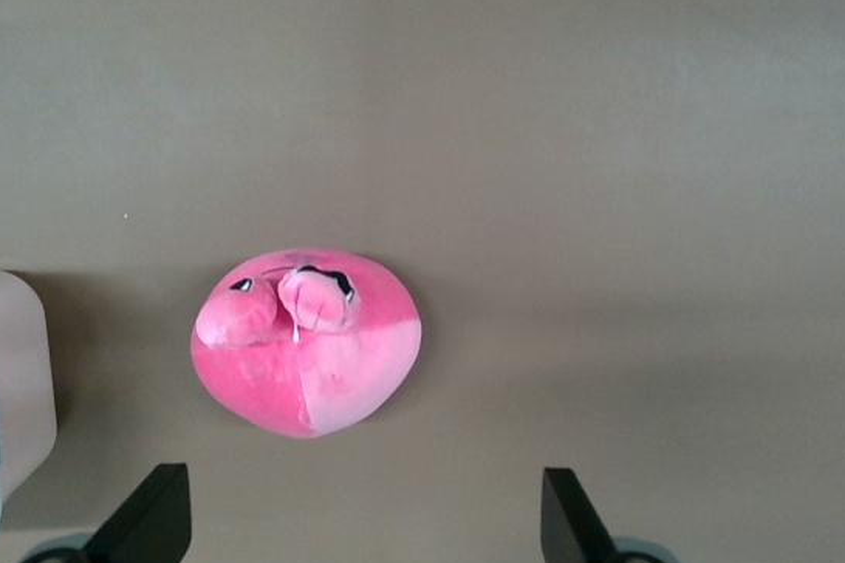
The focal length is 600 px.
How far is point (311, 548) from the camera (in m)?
0.607
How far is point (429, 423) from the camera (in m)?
0.593
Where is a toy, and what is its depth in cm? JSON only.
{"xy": [307, 336], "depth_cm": 42.9}
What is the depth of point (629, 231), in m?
0.574
